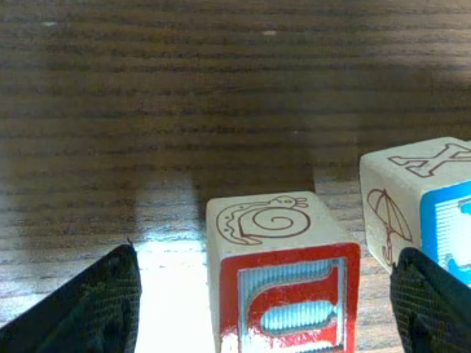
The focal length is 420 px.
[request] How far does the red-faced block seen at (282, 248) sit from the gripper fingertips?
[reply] 1.7 cm, roughly.
